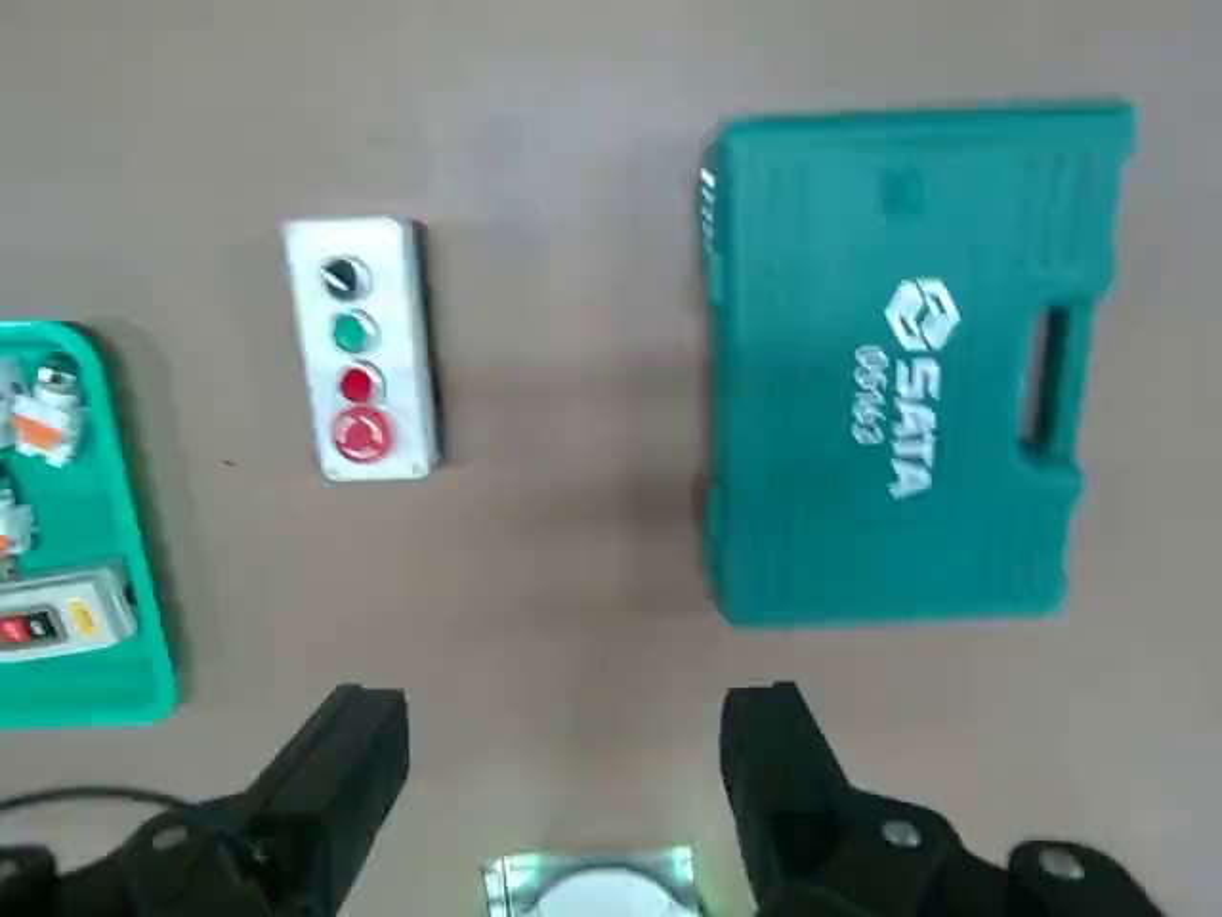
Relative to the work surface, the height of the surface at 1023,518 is 0.072 meters.
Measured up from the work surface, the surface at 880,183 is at 0.072 meters.
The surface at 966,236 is 0.072 meters above the work surface.
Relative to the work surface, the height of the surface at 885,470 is 0.073 meters.
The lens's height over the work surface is 0.549 meters.
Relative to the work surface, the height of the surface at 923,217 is 0.072 meters.
